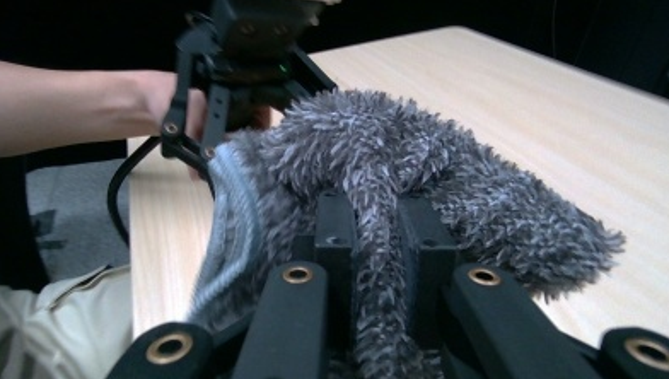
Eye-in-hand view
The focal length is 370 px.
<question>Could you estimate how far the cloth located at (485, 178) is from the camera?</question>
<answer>9.5 cm.</answer>
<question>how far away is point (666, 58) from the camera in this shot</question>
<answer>117.9 cm.</answer>
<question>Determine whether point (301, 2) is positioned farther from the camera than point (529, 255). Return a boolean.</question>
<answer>True</answer>
